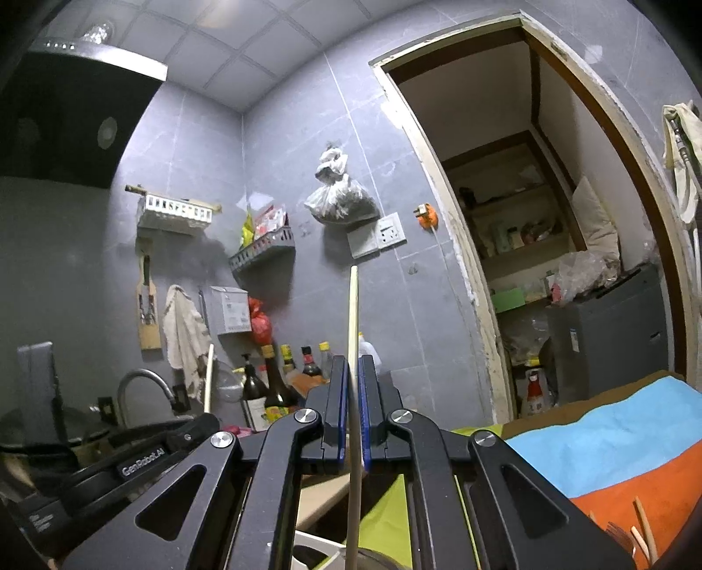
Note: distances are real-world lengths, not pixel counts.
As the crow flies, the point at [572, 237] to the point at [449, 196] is 56.3 inches.
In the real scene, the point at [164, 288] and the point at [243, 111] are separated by 45.5 inches, point to point.
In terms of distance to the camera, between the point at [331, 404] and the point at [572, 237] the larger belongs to the point at [572, 237].
